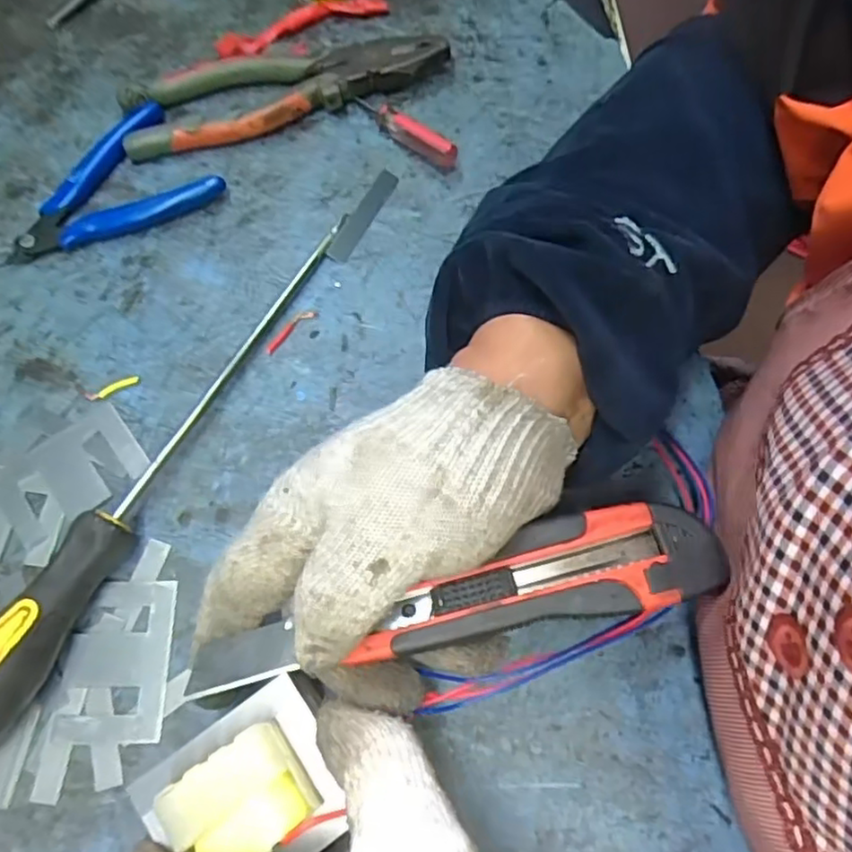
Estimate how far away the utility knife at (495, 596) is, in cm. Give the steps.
Edge pixels: (196, 654), (723, 555)
Actual size across the view ≈ 19.9 cm
Size in pixels = √((723 − 196)² + (654 − 555)²) = 536 px
Focal length ≈ 660 px
Distance from the camera = focal length × actual size / size in pixels = 660 × 19.9 / 536 = 24.5 cm
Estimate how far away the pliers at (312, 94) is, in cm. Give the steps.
Edge pixels: (122, 105), (446, 40)
Actual size across the view ≈ 19.7 cm
Size in pixels = √((446 − 122)² + (105 − 40)²) = 330 px
Distance from the camera = focal length × actual size / size in pixels = 660 × 19.7 / 330 = 39.4 cm
